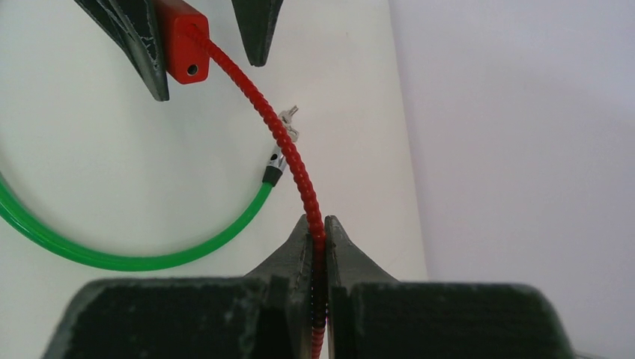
What's the distance from my viewpoint to the point at x=613, y=131? Answer in cm.
Answer:
About 50.6 cm.
From where this photo was taken, how far away is the point at x=135, y=142? Answer in cm.
Answer:
About 28.9 cm.
Looking at this photo, what's the depth of the point at x=428, y=140? Answer in cm.
Answer:
About 69.3 cm.
